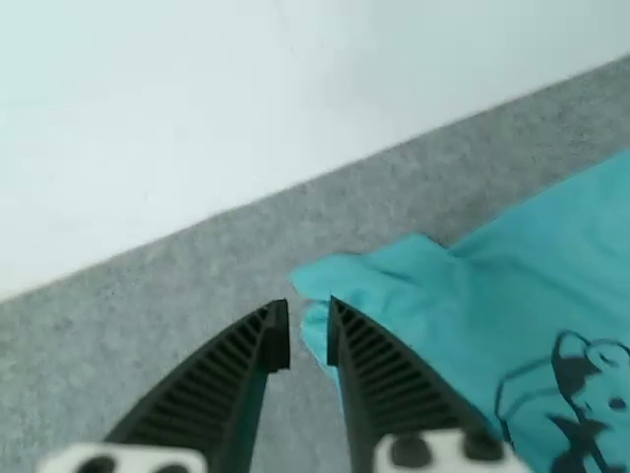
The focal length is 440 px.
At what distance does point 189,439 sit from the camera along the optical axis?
0.263 ft

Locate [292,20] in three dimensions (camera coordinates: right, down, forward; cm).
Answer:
(-1.4, -14.6, 29.9)

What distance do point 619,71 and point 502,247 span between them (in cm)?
19.8

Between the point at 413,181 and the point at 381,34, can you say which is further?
the point at 413,181

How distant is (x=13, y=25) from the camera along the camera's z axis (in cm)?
25.8

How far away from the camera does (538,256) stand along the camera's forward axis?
12.96 inches

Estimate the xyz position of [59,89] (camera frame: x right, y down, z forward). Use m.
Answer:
(-0.171, -0.100, 0.300)

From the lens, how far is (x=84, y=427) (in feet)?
1.242

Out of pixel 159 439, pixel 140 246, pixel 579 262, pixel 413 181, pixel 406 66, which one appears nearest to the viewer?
pixel 159 439

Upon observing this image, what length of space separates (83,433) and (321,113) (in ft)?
1.100

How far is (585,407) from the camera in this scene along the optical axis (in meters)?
0.277

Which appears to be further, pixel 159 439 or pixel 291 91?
pixel 291 91

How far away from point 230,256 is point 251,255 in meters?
0.021

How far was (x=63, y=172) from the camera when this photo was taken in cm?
36.1

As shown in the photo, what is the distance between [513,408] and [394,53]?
0.866 feet

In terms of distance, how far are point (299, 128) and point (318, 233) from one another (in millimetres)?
92

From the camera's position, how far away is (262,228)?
0.419 metres

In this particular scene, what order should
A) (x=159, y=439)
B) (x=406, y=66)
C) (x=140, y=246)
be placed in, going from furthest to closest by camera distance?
(x=140, y=246), (x=406, y=66), (x=159, y=439)

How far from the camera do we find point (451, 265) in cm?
34.3

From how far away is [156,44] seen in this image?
0.291m

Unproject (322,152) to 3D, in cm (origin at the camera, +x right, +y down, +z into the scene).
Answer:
(0.8, -7.8, 40.8)

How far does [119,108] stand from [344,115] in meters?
0.176

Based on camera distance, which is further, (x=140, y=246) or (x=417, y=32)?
(x=140, y=246)
